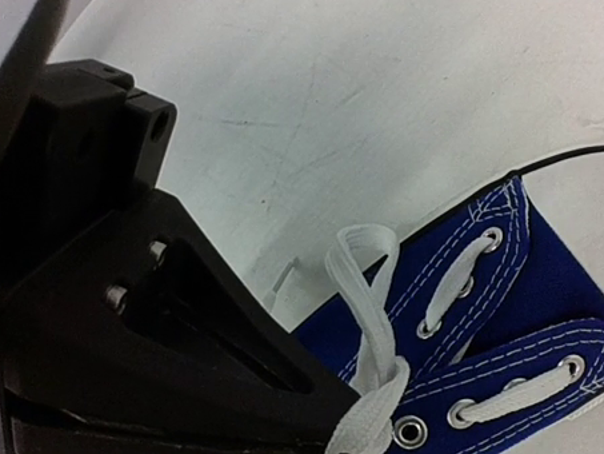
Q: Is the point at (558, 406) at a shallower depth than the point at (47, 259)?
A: nope
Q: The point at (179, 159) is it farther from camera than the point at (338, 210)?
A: yep
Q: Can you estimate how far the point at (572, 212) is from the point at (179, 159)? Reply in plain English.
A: About 22.8 cm.
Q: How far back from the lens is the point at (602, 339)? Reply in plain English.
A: Close to 10.8 cm.
